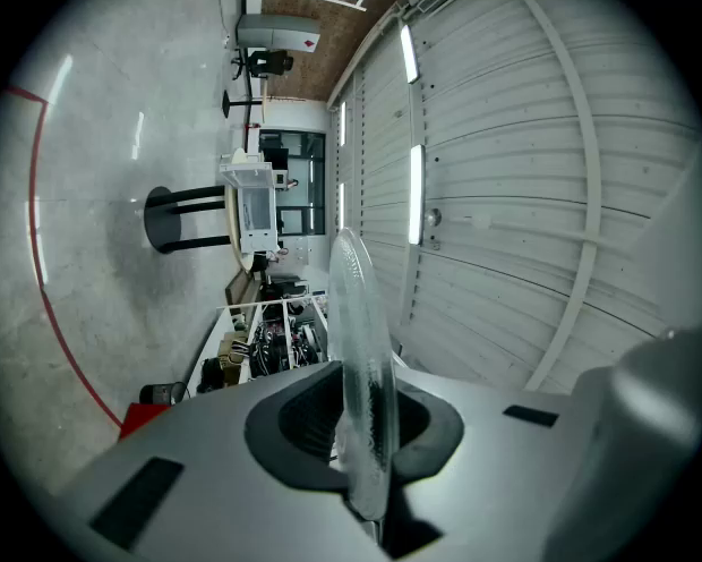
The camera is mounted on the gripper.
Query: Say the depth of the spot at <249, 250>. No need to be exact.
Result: It's about 1.12 m away.
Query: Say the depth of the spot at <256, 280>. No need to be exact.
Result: It's about 5.20 m away.
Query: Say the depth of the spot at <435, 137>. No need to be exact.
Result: It's about 1.87 m away.
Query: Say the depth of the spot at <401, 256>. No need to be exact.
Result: It's about 3.01 m away.
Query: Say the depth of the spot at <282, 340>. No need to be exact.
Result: It's about 2.14 m away.
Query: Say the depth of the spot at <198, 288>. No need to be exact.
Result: It's about 1.79 m away.
